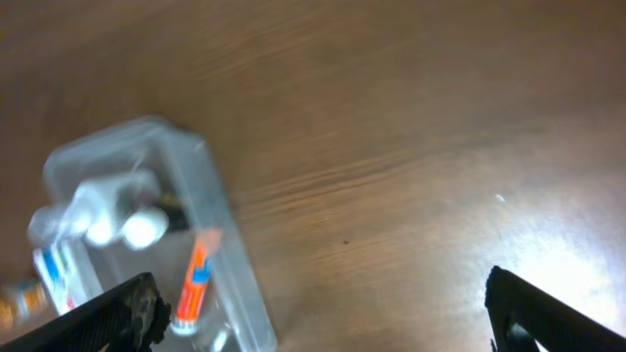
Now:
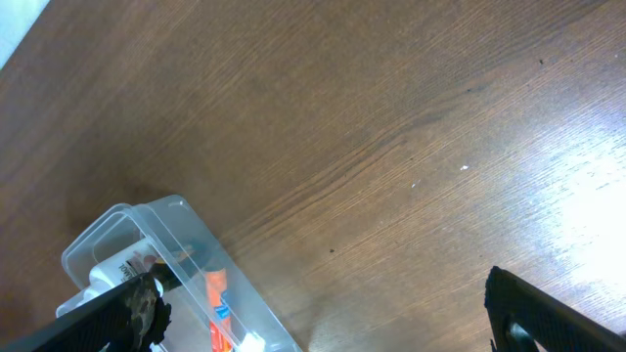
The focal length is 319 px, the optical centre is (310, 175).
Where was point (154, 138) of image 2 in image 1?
[194, 67]
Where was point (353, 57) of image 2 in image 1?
[436, 60]
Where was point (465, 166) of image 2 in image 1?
[501, 198]
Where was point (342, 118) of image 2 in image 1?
[404, 115]
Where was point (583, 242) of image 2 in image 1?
[578, 296]
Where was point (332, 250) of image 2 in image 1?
[345, 242]
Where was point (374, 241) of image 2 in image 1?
[391, 244]
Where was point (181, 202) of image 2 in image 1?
[201, 145]
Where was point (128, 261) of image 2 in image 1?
[121, 189]
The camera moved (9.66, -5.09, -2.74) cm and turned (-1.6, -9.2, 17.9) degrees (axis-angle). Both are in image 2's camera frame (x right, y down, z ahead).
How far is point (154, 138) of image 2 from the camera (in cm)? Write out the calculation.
In image 1: (194, 67)
Lens distortion: small
With the camera's turn undone = (194, 67) rotated by (1.6, 9.2, -17.9) degrees = (221, 94)
Shift in x = 221 - 154 = 67 px
Pixels from centre = 221 - 310 = -89 px
Depth = (focal length * move right - pixels from centre * move ahead) / shift = (319 * 9.66 - (-89) * (-2.74)) / 67 = (3081.54 - 243.86) / 67 = 2837.68 / 67 = 42.4 cm
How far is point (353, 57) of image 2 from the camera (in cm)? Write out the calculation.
In image 1: (436, 60)
Lens distortion: small
With the camera's turn undone = (436, 60) rotated by (1.6, 9.2, -17.9) degrees = (453, -3)
Shift in x = 453 - 353 = 100 px
Pixels from centre = 453 - 310 = 143 px
Depth = (focal length * move right - pixels from centre * move ahead) / shift = (319 * 9.66 - 143 * (-2.74)) / 100 = (3081.54 - (-391.82)) / 100 = 3473.36 / 100 = 34.7 cm
